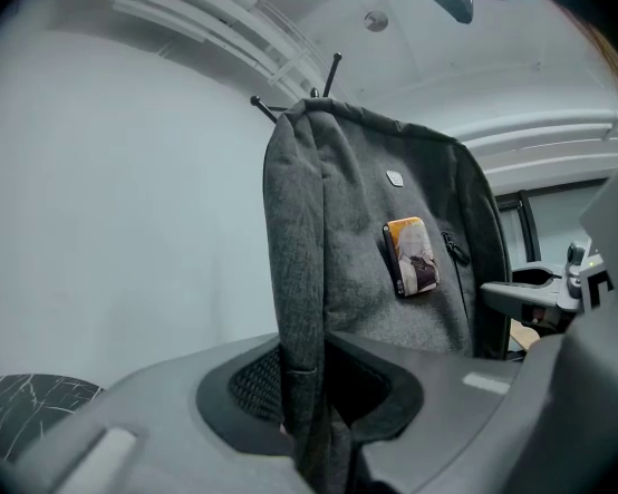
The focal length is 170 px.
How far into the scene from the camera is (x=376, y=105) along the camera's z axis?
62.72 inches

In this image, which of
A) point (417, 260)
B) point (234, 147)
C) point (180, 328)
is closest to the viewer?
point (417, 260)

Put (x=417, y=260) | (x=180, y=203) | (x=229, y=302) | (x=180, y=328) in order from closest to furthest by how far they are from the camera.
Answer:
(x=417, y=260) < (x=180, y=328) < (x=180, y=203) < (x=229, y=302)

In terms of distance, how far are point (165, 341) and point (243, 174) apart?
1.063 m

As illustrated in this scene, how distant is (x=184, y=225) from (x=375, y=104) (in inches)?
91.46

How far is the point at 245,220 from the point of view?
1021mm

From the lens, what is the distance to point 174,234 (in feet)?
2.243

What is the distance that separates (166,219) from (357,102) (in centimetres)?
227.6

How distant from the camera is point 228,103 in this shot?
96.5 cm

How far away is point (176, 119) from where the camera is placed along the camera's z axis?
0.688 meters

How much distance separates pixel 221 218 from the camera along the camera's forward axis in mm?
892

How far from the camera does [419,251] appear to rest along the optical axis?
0.140 m

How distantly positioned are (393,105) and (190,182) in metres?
2.153

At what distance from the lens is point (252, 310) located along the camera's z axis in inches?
37.64

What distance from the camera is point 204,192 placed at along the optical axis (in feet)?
2.719

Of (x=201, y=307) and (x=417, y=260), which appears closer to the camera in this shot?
(x=417, y=260)

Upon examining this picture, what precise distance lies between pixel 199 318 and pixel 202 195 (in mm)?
651

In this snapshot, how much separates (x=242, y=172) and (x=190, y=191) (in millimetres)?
390

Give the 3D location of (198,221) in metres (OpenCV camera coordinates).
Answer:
(-0.582, -0.138, 0.785)

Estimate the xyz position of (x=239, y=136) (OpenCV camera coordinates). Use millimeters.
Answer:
(-496, -797, 1035)

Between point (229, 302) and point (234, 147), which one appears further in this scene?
point (234, 147)

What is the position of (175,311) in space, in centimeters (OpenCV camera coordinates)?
(-62.2, 30.0, 63.1)
